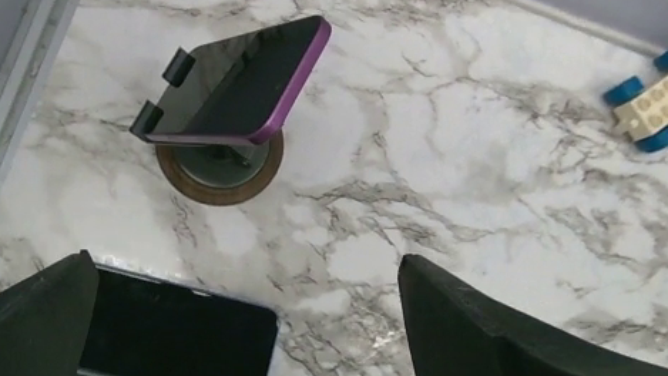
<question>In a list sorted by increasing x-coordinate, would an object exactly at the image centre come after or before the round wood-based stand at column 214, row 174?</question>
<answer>After</answer>
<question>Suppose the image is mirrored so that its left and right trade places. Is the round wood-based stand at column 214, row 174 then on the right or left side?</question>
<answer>Right</answer>
